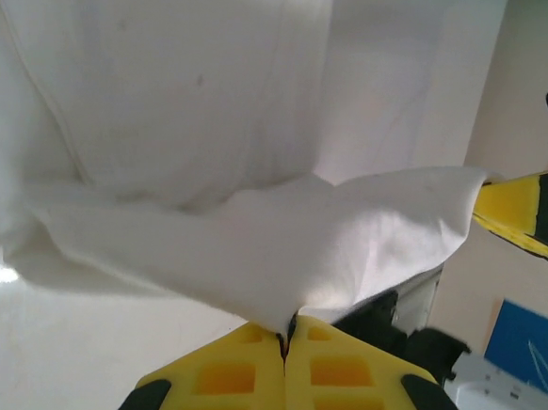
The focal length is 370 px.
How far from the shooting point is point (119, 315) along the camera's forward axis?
27.2cm

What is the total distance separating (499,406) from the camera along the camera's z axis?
40.1 cm

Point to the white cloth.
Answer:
(289, 257)

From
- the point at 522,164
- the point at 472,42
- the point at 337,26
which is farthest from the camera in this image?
the point at 522,164

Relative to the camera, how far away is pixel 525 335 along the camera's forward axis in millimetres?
677

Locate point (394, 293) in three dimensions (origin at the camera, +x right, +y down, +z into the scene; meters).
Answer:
(0.200, 0.148, 0.613)

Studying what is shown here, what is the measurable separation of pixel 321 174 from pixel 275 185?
2.86 inches

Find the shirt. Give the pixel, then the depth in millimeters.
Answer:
[185, 78], 248 millimeters

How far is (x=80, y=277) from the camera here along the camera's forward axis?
0.242 m

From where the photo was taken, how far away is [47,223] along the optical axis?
8.25 inches

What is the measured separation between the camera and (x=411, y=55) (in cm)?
43.3

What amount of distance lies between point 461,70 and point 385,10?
0.236 metres

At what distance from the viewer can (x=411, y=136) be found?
49.6 cm

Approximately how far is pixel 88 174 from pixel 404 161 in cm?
40.6

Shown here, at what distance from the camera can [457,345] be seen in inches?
18.67

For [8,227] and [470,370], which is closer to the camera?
[8,227]

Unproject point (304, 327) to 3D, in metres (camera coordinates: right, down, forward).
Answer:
(0.007, 0.028, 0.084)

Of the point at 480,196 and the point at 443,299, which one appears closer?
the point at 480,196

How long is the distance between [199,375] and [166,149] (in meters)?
0.210
